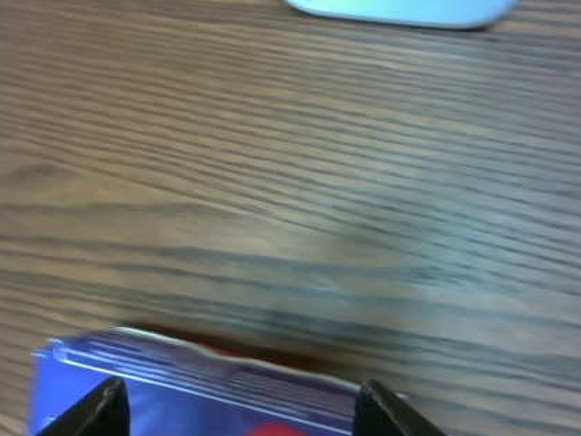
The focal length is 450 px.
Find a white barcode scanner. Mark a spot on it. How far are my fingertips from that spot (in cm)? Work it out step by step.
Where the fingertips would meet: pixel (237, 403), depth ~ 9.5 cm
White barcode scanner: pixel (433, 7), depth ~ 17.1 cm
Ahead = object depth - fingertip depth = 17.1 - 9.5 = 7.6 cm
Right of the fingertips ~ 7.5 cm
Down from the fingertips ~ -12.2 cm
Total distance = sqrt(ahead**2 + right**2 + down**2) = sqrt(7.6**2 + 7.5**2 + (-12.2)**2) = 16.2 cm
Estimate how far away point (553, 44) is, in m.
0.167
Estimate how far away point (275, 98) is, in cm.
19.4
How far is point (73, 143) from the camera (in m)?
0.220
